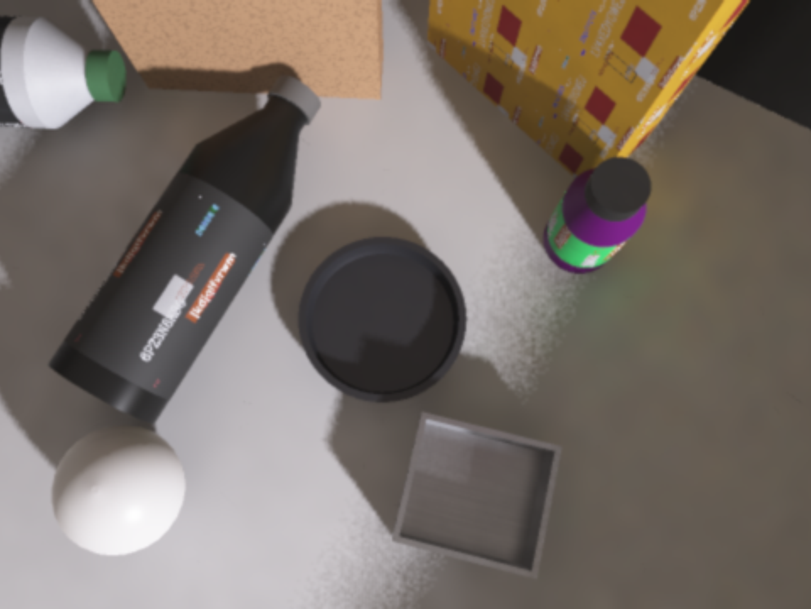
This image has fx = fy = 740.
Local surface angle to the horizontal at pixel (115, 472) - 21 degrees
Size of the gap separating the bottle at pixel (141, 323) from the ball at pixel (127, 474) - 0.4 cm
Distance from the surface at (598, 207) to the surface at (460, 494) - 17.6 cm
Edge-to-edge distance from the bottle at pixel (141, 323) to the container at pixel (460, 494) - 12.4 cm
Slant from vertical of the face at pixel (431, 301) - 90 degrees
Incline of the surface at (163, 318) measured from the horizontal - 30 degrees
